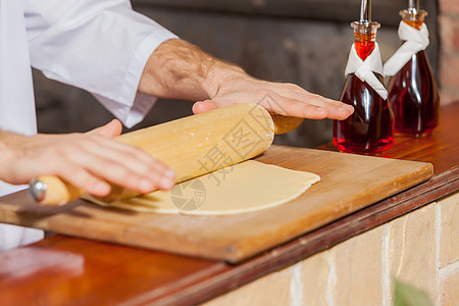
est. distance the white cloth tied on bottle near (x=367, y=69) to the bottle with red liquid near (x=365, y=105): 0.2ft
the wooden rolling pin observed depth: 4.5ft
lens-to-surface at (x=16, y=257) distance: 4.1ft
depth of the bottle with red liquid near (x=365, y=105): 5.1ft
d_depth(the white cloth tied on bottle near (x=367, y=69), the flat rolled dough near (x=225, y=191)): 0.7ft
